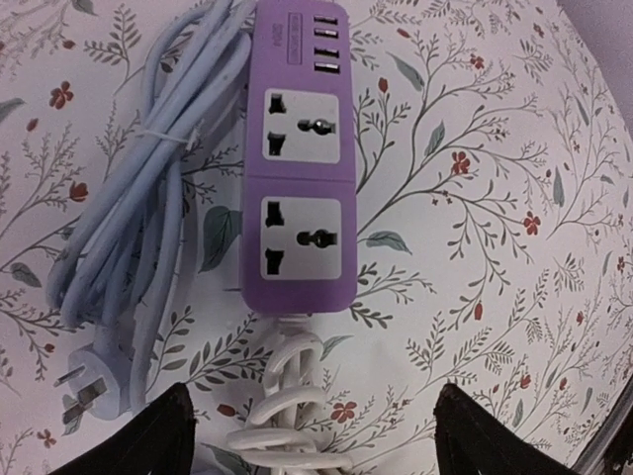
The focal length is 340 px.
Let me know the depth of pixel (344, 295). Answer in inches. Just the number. 5.5
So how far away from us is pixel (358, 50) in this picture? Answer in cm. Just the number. 18.7
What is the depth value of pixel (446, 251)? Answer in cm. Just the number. 18.8
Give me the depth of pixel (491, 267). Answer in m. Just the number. 0.195
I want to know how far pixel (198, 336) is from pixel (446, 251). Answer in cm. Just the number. 14.4
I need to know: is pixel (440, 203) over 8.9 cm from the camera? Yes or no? Yes.
